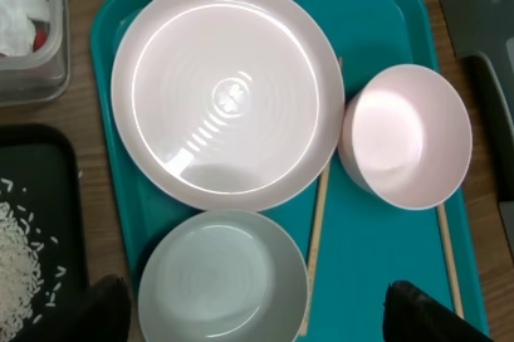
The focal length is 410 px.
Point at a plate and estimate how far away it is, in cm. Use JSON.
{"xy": [228, 87], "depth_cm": 33.6}
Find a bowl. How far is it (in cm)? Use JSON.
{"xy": [406, 133], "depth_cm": 37.8}
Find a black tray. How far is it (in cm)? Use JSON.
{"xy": [24, 155], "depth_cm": 29.0}
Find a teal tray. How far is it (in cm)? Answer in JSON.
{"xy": [381, 244], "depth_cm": 37.2}
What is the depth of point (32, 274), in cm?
28.6
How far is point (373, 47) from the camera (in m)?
0.384
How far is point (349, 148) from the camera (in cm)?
32.0
